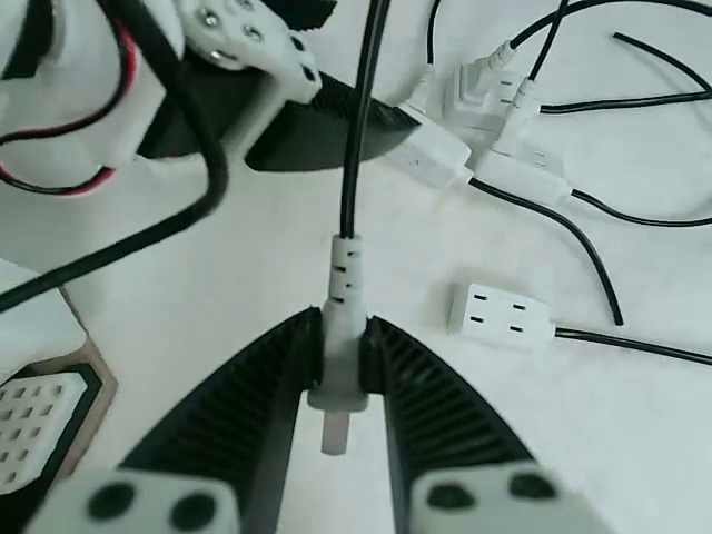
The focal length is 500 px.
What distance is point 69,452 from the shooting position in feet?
0.81

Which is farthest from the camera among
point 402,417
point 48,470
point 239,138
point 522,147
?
point 522,147

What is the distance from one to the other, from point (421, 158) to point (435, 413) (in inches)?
8.40

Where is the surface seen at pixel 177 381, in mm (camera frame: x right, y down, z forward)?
(-100, 60, 266)

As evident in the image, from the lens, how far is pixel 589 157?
1.056ft

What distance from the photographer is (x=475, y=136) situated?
0.31 m

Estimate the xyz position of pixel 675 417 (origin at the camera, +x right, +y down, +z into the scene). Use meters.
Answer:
(0.178, 0.086, 0.289)

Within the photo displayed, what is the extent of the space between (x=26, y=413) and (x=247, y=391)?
7.91 inches

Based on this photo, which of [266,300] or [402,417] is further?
[266,300]

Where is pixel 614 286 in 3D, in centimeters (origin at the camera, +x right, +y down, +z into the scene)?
(15.0, 1.1, 30.4)

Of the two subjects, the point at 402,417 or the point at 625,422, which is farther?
the point at 625,422

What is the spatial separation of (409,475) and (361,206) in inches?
8.90

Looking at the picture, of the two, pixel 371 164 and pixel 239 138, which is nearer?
pixel 239 138

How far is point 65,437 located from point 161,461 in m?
0.20

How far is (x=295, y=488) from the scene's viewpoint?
26.0cm

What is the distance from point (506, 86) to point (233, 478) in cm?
28.0

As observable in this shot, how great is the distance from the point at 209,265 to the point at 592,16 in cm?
30.6

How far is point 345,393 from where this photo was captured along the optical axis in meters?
0.13

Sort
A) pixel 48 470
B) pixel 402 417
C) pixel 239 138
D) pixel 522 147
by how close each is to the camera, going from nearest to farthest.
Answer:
pixel 402 417 < pixel 239 138 < pixel 48 470 < pixel 522 147

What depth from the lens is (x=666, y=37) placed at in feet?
1.15

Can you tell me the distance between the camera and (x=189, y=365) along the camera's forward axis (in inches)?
10.54

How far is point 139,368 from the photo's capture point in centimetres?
26.5

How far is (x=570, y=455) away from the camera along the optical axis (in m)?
0.28
